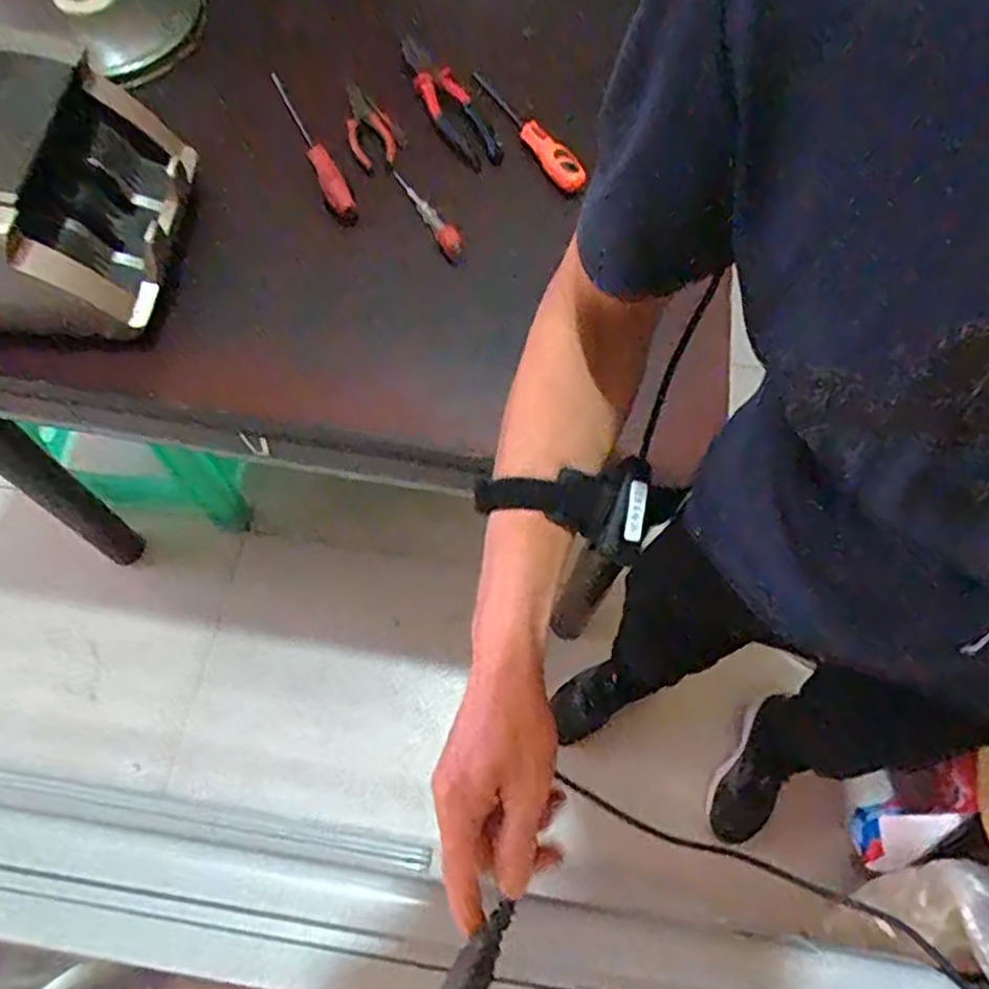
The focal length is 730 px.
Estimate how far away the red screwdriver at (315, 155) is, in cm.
83.2
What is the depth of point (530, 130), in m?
0.839
